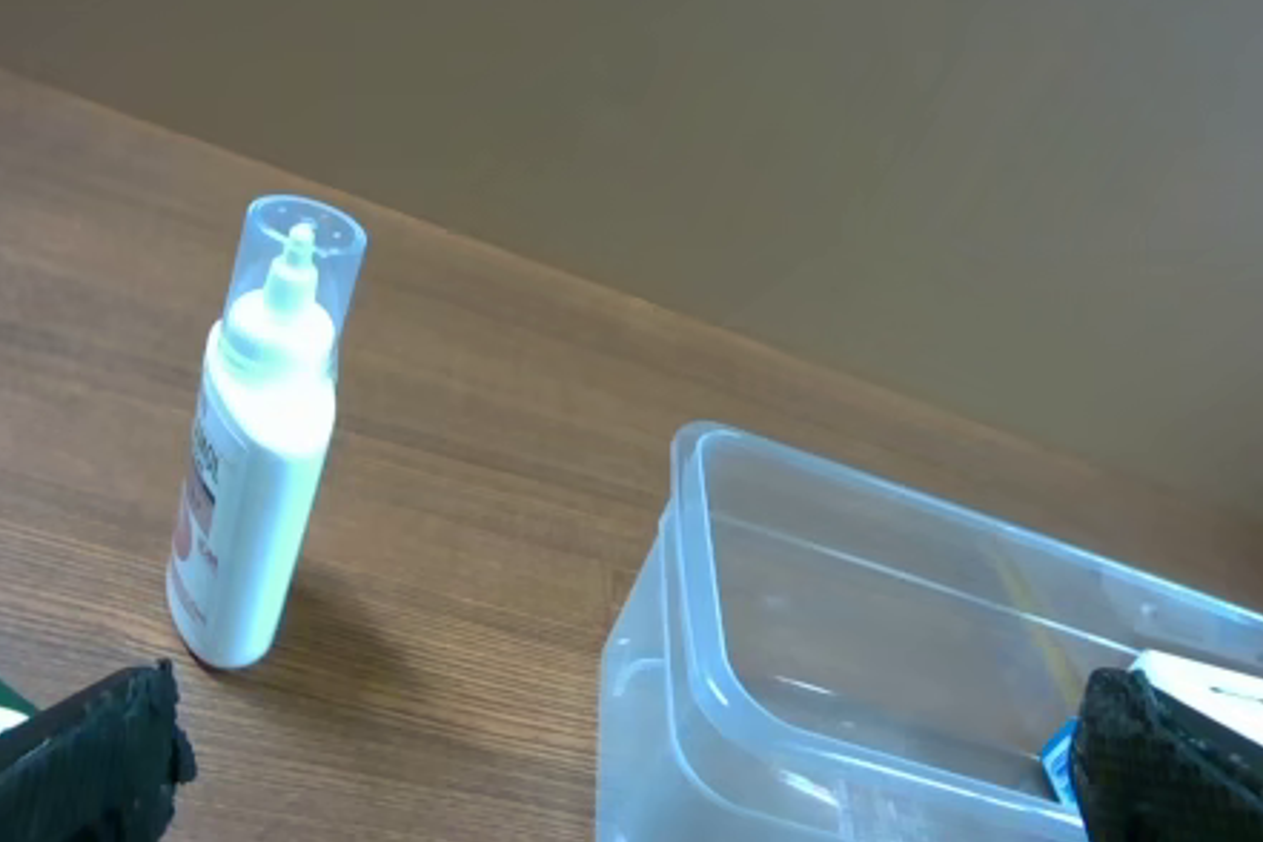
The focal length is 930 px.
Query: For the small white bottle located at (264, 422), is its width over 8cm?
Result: No.
